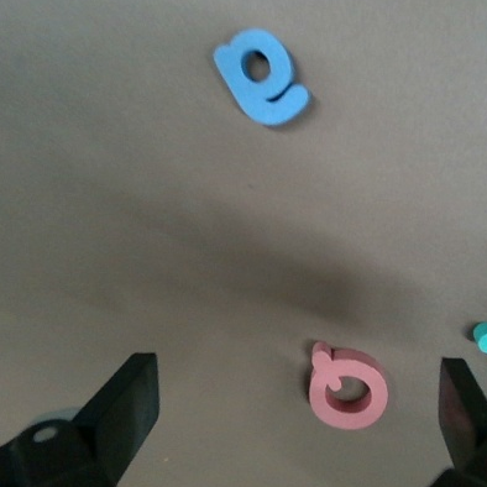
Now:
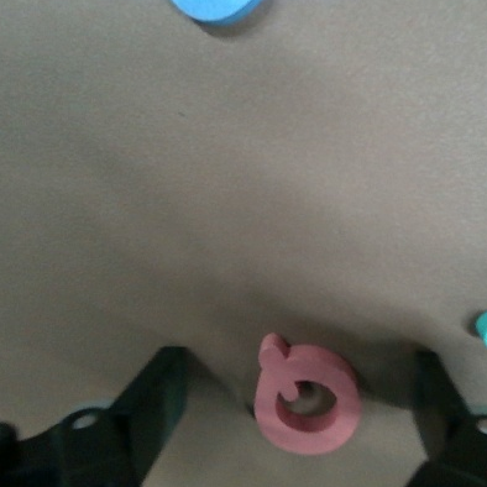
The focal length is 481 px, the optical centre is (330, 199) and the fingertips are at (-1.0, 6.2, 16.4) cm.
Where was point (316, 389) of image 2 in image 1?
[354, 381]
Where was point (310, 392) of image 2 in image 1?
[350, 383]
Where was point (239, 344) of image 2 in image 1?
[296, 348]
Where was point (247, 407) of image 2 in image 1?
[303, 393]
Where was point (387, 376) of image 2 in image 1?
[407, 371]
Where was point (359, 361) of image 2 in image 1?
[385, 359]
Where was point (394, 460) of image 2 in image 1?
[415, 433]
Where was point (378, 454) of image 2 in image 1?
[402, 430]
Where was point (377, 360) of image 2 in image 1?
[399, 358]
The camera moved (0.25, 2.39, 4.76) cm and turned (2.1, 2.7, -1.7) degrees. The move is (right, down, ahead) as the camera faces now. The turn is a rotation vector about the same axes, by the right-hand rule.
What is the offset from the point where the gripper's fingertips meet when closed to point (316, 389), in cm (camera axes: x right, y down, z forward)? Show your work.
Same point in image 1: (354, 381)
Lens distortion: small
With the camera's turn undone = (354, 381) rotated by (-2.1, -2.7, 1.7) degrees = (326, 402)
Disparity in y = 402 - 389 = 13 px
Pixels from centre = 402 - 199 = 203 px
Depth = (focal length × move down - pixels from centre × move ahead) / disparity = (481 × 2.39 - 203 × 4.76) / 13 = (1149.59 - 966.28) / 13 = 183.31 / 13 = 14.1 cm
Right of the camera = (x - centre x) × depth / focal length = (316 - 330) × 14.1 / 481 = -0.4 cm
Down from the camera = (y - centre y) × depth / focal length = (389 - 199) × 14.1 / 481 = 5.6 cm
Offset = (right, down, depth) - fingertips = (-0.4, 5.6, 14.1) - (-1.0, 6.2, 16.4) = (0.6, -0.6, -2.3) cm
Would the fingertips close on that exact spot? yes
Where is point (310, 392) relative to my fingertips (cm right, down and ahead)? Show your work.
Same point in image 1: (350, 383)
Lens distortion: small, but there's too little parallax to triangulate reliably
Estimated depth ≈ 14.7 cm
Right of the camera = (x - centre x) × depth / focal length = (310 - 330) × 14.7 / 481 = -0.6 cm
Down from the camera = (y - centre y) × depth / focal length = (392 - 199) × 14.7 / 481 = 5.9 cm
Offset = (right, down, depth) - fingertips = (-0.6, 5.9, 14.7) - (-1.0, 6.2, 16.4) = (0.4, -0.3, -1.7) cm
Would the fingertips close on that exact spot? yes
